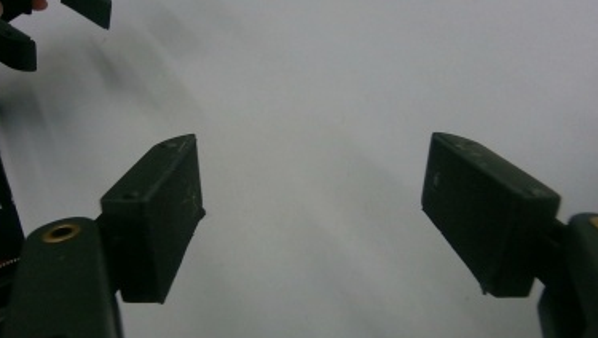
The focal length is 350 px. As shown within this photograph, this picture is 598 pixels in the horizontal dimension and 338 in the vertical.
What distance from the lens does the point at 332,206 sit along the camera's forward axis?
0.21 meters

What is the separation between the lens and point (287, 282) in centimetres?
19.0

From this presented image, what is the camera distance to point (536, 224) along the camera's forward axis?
71mm

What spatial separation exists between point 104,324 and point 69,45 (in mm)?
405

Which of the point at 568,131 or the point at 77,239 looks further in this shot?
the point at 568,131

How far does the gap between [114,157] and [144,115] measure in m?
0.04

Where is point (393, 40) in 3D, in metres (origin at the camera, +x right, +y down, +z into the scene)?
(0.071, -0.098, 0.264)

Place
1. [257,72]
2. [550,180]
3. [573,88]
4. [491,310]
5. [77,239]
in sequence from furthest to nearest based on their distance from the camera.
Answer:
[257,72] → [573,88] → [550,180] → [491,310] → [77,239]

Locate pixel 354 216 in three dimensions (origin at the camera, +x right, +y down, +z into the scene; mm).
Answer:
(32, 27, 202)

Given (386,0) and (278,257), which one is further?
(386,0)

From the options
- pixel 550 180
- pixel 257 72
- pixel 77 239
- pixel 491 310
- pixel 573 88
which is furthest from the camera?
pixel 257 72

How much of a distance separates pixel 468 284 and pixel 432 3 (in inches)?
8.45

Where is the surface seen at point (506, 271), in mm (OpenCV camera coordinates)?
(44, 22, 76)

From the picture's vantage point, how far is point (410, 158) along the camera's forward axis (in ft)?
0.70

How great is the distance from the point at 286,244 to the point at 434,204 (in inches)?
4.58

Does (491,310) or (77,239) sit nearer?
(77,239)

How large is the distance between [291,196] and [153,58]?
202 millimetres

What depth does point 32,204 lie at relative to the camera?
25.7 centimetres

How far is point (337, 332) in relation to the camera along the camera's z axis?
0.17 m

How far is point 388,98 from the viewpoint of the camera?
0.24 m

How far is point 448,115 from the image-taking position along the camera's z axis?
0.727 feet

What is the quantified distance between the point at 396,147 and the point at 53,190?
255 millimetres

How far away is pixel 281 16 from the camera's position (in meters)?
0.31
